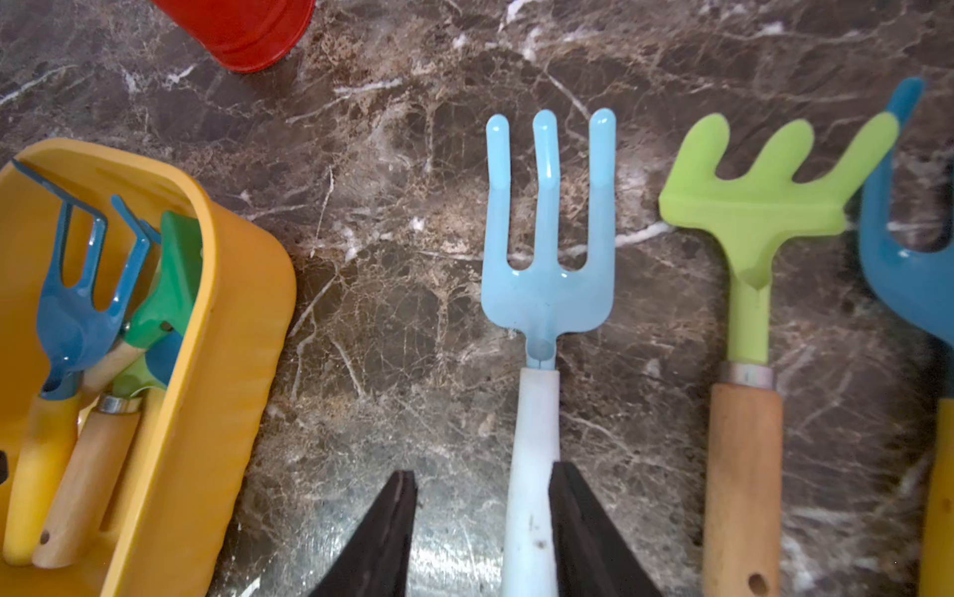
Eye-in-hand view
Operator: Suppose a lens blur is added that grows stronger with distance from the camera. Which of the wooden handle @ (743, 477) or the red cup @ (246, 32) would be more blurred?
Robot: the red cup
Operator: If this photo were mirrored horizontally, would the red cup @ (246, 32) appear to the right or left of the wooden handle @ (743, 477)?
Robot: right
Operator: Discarding the one that sits lower in the picture, which of the wooden handle @ (743, 477) or the red cup @ (246, 32) is kept?
Robot: the red cup
Operator: Between the wooden handle @ (743, 477) and the red cup @ (246, 32), which has the larger pixel column number, counting from the image's left edge: the wooden handle @ (743, 477) or the red cup @ (246, 32)?
Robot: the wooden handle
Operator: If you convert top-origin pixel y to y-up coordinates using y' = height - y, which has the larger y', the wooden handle @ (743, 477) or the red cup @ (246, 32)?
Robot: the red cup
Operator: If the camera focused exactly on the red cup @ (246, 32), would the wooden handle @ (743, 477) be blurred because it lies in front of the focus or behind the focus?
Robot: in front of the focus
